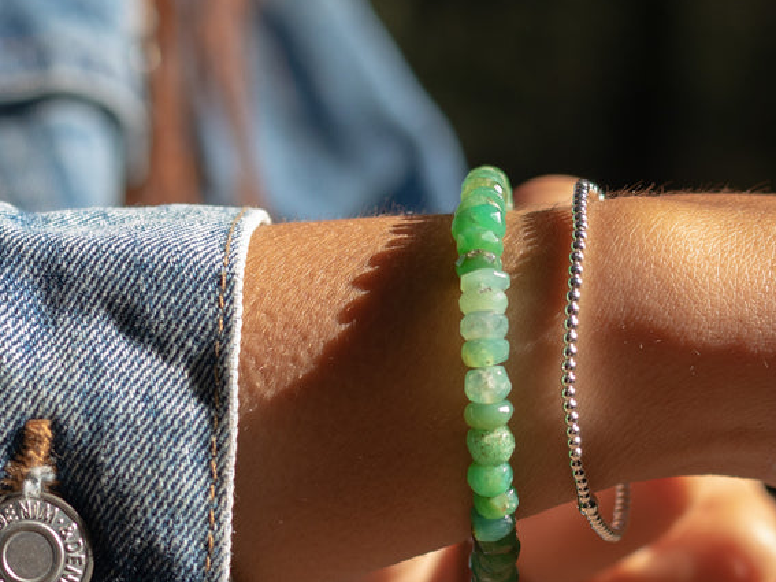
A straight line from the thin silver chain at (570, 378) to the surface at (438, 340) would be 18 mm long.
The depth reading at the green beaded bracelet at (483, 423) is 258 mm.
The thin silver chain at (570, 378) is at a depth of 262 mm.
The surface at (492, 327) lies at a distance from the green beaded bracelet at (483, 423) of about 12 mm.
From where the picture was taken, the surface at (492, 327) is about 259 mm away.
